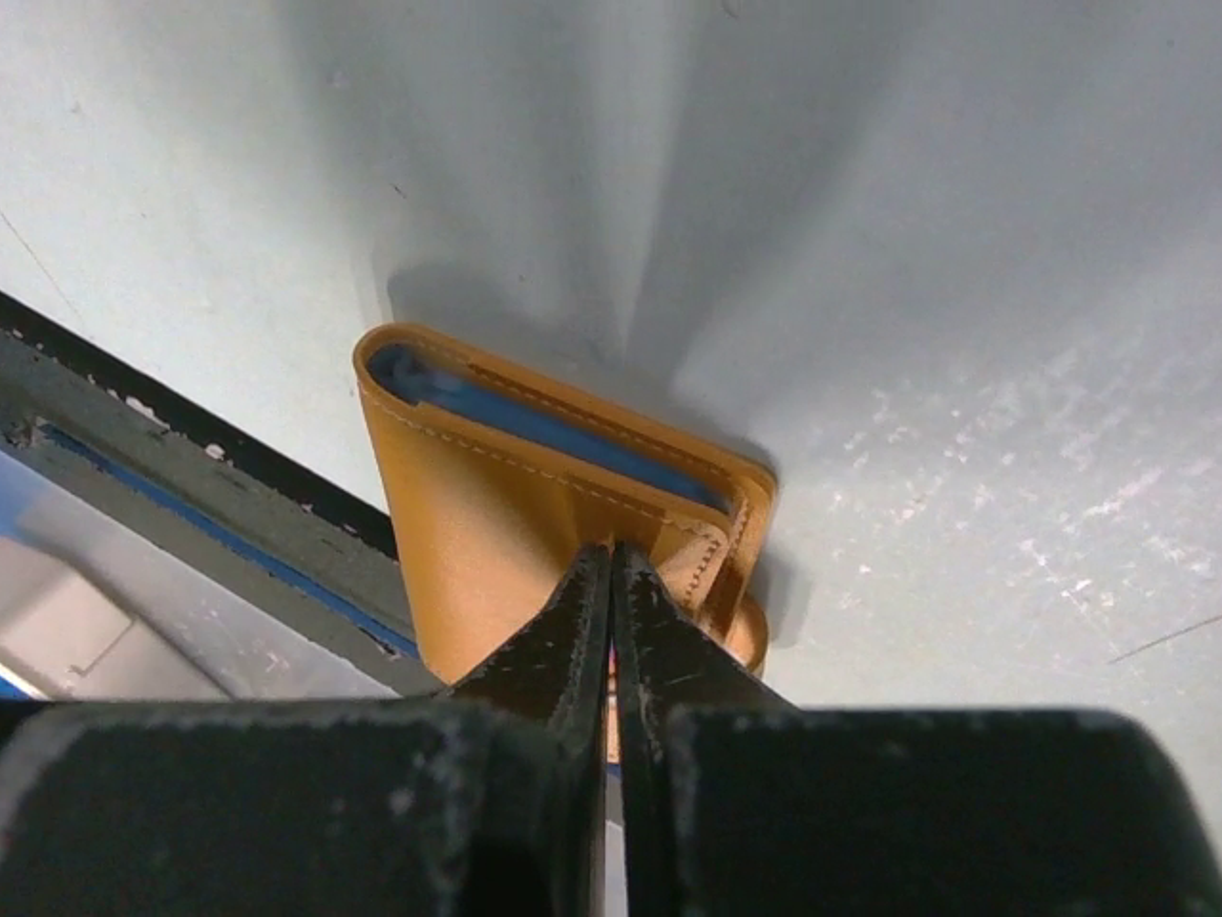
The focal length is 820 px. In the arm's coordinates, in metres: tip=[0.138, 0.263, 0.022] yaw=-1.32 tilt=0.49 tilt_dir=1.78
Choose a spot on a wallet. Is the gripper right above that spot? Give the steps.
Wallet: pixel (533, 472)
Spot straight below the gripper: (644, 506)
Error right in the picture ≈ -0.014 m
Error up in the picture ≈ 0.018 m
Picture right, in the arm's axes = (cos(yaw), sin(yaw)) = (cos(-1.32), sin(-1.32)) = (0.248, -0.969)
Picture up, in the arm's axes = (-sin(yaw), cos(yaw)) = (0.969, 0.248)
Move = error right · picture right + error up · picture up = -0.014 · (0.248, -0.969) + 0.018 · (0.969, 0.248) = (0.014, 0.018) m
Goal = tip + move = (0.138, 0.263) + (0.014, 0.018) = (0.152, 0.281) m
Length of the move = √(0.014² + 0.018²) = 0.023 m
Lined up (within 0.02 m)? 0.023 ≥ 0.02, so no
